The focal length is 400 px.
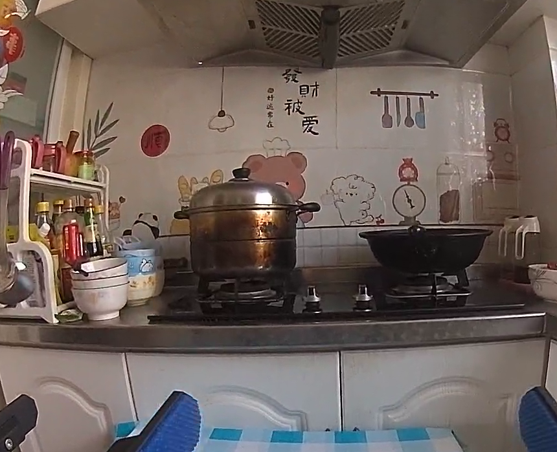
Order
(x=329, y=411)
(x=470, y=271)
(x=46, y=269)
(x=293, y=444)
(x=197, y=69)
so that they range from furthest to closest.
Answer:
(x=197, y=69)
(x=470, y=271)
(x=46, y=269)
(x=329, y=411)
(x=293, y=444)

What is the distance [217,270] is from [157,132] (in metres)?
0.628

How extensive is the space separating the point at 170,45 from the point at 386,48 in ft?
2.336

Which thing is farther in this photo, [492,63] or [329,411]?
[492,63]

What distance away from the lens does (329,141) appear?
1188mm

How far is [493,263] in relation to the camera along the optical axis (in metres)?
1.063

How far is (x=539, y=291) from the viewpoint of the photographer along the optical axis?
2.291 ft

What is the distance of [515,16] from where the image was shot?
92.2cm

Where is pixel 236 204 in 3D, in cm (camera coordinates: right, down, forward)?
(-8.8, -4.6, 83.6)

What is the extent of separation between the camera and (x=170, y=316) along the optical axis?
0.715 metres

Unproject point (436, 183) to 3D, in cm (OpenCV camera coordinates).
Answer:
(47.6, -14.0, 115.2)

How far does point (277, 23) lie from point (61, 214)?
0.723 meters

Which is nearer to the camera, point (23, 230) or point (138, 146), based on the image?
point (23, 230)

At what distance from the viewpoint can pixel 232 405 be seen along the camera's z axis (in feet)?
2.221

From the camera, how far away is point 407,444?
1.883 ft

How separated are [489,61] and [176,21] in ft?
3.250

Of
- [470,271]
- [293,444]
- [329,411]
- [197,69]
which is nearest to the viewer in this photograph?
[293,444]

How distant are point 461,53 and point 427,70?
131mm

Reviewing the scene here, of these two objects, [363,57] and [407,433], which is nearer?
[407,433]

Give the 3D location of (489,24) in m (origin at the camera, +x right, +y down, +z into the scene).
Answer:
(0.517, -0.563, 0.853)

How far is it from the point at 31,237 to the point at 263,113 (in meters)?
0.761

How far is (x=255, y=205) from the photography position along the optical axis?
0.840m

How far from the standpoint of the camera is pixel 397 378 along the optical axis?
64.5 centimetres
